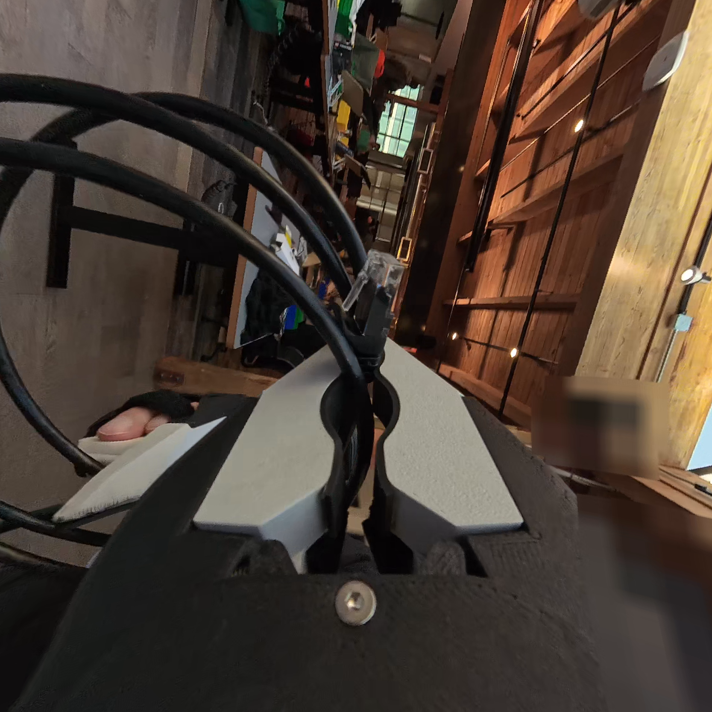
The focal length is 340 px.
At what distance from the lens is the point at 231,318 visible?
1359 mm

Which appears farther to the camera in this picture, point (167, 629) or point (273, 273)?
point (273, 273)

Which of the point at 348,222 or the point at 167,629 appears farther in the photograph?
the point at 348,222

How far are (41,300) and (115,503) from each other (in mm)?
1696

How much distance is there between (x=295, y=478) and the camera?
2.88 inches

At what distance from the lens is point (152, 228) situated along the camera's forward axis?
4.475ft

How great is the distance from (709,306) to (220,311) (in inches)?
157.46

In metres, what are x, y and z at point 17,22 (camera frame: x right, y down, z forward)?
(-1.033, -1.019, 1.105)

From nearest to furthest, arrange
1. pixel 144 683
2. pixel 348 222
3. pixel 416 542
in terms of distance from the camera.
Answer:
pixel 144 683
pixel 416 542
pixel 348 222

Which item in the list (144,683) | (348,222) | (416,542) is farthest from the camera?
(348,222)

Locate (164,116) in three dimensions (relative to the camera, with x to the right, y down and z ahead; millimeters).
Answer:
(-46, -58, 86)

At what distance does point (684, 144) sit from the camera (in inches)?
88.74

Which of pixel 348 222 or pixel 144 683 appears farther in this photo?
pixel 348 222

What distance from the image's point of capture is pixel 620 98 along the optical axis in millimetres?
3460

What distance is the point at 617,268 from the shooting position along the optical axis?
235.6cm

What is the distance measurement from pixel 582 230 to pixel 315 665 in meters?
4.52

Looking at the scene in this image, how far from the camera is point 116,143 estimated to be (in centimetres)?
161.1

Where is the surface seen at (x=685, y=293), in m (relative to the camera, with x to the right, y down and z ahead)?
(2.325, -0.443, 2.367)

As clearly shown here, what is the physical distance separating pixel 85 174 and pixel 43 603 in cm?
40.4

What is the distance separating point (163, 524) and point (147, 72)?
2.36 meters

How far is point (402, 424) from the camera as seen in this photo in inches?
3.39

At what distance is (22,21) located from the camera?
1117 mm

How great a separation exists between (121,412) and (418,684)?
23.3 cm
